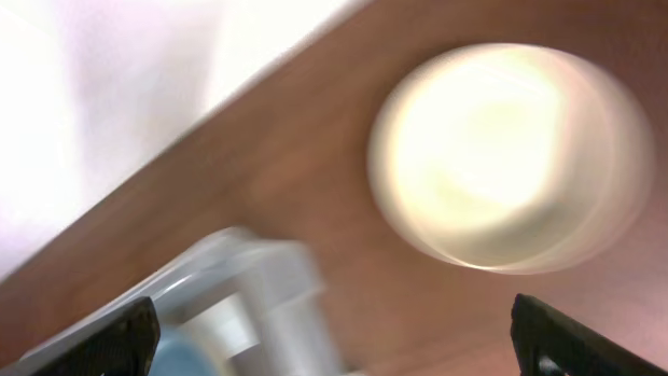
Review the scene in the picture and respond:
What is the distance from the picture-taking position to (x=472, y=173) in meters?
0.365

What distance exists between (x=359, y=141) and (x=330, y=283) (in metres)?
0.172

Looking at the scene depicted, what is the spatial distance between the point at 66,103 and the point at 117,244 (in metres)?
0.269

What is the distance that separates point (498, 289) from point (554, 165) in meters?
0.132

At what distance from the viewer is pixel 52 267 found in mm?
617

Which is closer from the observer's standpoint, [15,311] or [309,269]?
[309,269]

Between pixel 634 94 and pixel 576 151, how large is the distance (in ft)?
0.220

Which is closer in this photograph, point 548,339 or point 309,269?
point 548,339

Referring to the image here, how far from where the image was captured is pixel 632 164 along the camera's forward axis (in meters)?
0.317

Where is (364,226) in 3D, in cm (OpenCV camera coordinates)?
(3.5, 4.5, 40.5)

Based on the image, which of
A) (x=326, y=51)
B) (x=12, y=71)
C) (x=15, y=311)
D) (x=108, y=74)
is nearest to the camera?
(x=12, y=71)

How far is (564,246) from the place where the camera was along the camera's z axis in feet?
1.090

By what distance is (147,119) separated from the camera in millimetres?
449

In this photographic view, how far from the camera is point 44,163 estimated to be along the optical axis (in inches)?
17.18

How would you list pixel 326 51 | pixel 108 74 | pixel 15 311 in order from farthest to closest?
pixel 15 311, pixel 326 51, pixel 108 74

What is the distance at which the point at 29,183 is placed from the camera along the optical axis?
1.511ft

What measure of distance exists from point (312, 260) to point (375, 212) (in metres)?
0.097

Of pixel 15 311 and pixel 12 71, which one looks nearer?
pixel 12 71

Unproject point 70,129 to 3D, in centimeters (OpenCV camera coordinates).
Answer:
(-31.3, -6.9, 40.5)

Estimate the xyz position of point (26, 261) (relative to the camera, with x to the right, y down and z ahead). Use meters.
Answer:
(-0.587, 0.140, 0.648)

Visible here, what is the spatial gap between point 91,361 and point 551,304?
0.374m

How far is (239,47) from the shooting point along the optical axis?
40.7 cm

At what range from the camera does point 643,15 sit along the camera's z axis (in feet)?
1.051
